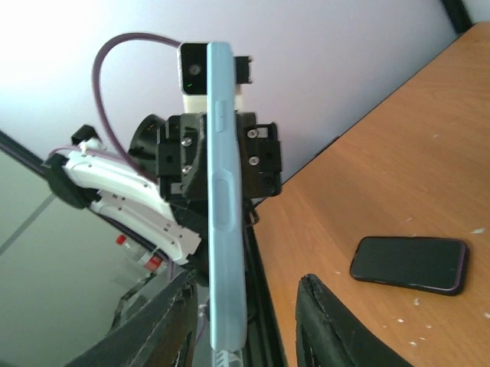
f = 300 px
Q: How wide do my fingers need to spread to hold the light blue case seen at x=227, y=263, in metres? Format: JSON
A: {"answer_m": 0.013}
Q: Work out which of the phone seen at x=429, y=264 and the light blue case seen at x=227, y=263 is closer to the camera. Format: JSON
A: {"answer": "light blue case"}
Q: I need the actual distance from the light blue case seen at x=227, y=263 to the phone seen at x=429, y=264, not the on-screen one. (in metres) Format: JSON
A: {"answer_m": 0.379}
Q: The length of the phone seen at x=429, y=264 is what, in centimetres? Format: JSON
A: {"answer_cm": 14.9}
